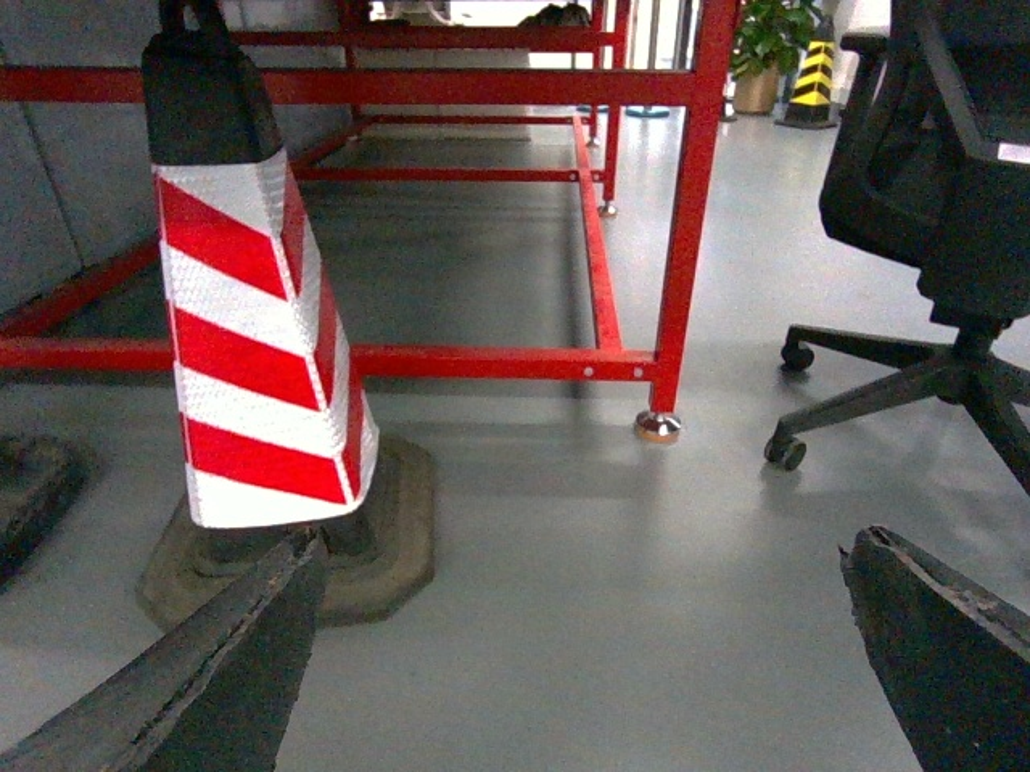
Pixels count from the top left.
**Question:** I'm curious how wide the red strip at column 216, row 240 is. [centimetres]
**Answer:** Approx. 5.3 centimetres

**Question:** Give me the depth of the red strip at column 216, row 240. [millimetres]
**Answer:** Approx. 636 millimetres

